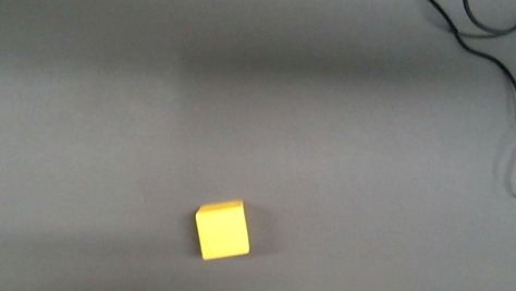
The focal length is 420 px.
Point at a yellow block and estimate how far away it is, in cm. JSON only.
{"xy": [222, 231], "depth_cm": 44.0}
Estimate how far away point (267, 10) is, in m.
0.470
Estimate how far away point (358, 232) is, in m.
0.490
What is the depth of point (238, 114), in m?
0.481
